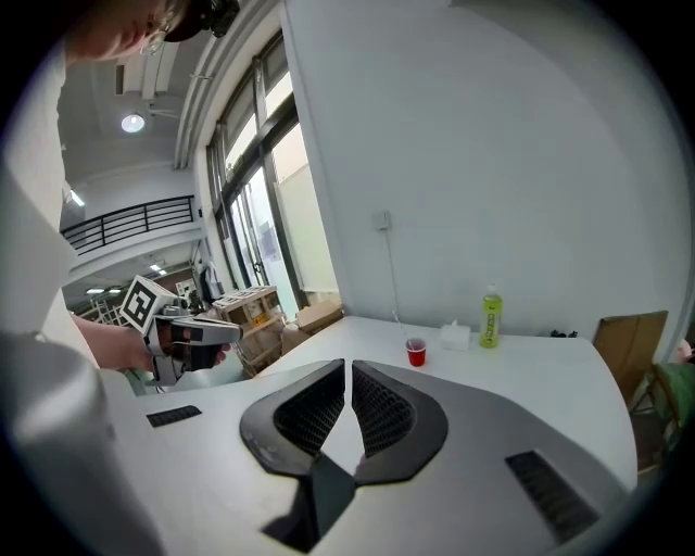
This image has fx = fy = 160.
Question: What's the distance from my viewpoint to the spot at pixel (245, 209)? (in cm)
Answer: 200.8 cm

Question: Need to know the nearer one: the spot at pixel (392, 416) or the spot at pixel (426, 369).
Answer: the spot at pixel (392, 416)

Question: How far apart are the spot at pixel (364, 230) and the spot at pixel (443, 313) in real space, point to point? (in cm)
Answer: 55.6 cm

